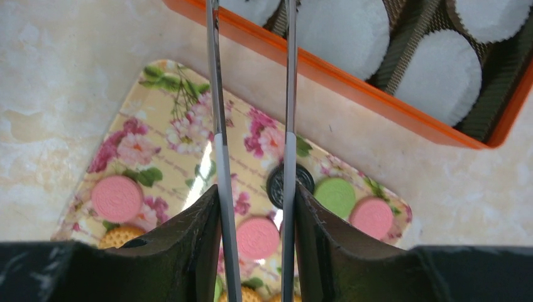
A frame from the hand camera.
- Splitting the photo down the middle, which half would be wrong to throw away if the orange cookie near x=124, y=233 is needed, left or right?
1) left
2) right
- 1
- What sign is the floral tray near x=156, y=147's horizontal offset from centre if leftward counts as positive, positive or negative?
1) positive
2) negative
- 1
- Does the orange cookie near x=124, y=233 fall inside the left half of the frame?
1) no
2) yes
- 2
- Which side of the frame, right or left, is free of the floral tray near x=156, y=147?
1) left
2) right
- 2
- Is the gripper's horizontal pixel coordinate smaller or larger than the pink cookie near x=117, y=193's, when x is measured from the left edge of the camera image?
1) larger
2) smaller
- 1
